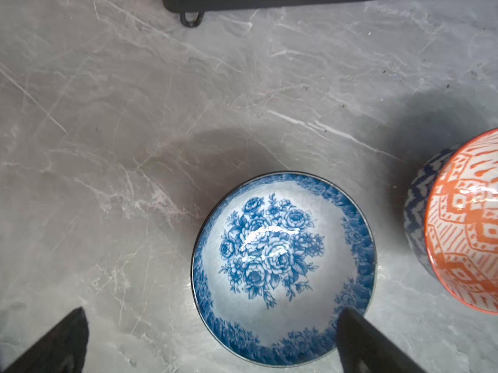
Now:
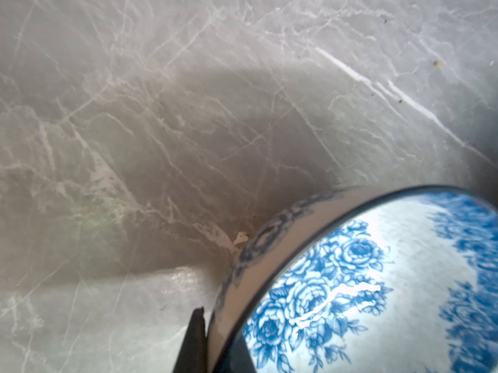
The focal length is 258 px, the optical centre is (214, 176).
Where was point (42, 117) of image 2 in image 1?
[126, 168]
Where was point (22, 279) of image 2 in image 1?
[119, 258]
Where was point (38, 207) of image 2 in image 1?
[126, 216]
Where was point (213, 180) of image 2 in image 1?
[218, 191]
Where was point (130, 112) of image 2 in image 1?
[170, 160]
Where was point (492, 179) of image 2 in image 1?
[403, 169]
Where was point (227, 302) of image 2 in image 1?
moved
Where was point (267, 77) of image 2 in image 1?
[242, 130]
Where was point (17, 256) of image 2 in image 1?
[116, 244]
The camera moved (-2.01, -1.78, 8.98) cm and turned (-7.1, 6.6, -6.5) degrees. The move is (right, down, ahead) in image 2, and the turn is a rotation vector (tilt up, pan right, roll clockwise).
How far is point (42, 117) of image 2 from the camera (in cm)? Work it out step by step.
Same point in image 1: (126, 168)
Lens distortion: small
Corrected for the turn = (126, 168) rotated by (7.1, -6.6, 6.5) degrees = (93, 122)
Parallax in x = 93 - 42 = 51 px
Pixels from centre = 93 - 214 = -121 px
Depth = (focal length * move right - pixels from centre * move ahead) / parallax = (258 * (-2.01) - (-121) * 8.98) / 51 = (-518.58 - (-1086.58)) / 51 = 568 / 51 = 11.1 cm
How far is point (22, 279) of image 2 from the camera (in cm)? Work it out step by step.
Same point in image 1: (119, 258)
Lens distortion: small, but non-square pixels can throw off triangulation
Depth by eye ~ 11.8 cm
